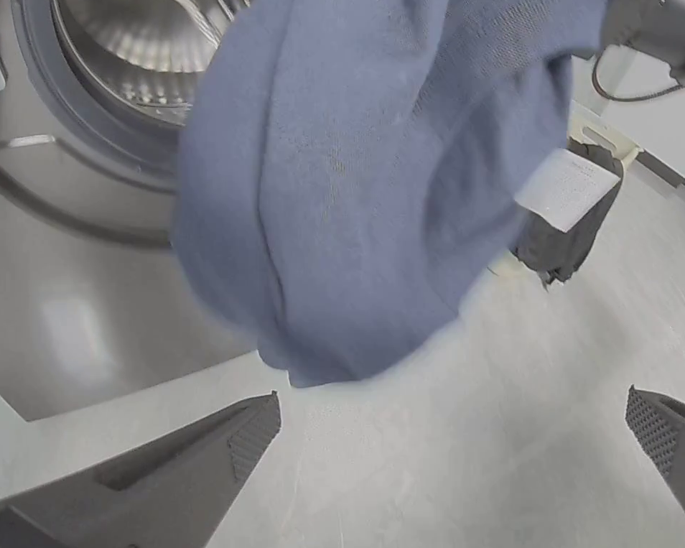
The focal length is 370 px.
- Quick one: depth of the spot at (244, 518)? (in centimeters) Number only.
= 41.6
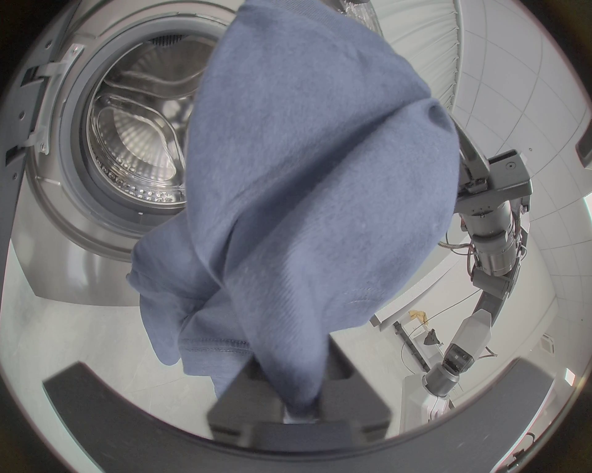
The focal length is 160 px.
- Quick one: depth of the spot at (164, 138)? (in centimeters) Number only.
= 33.1
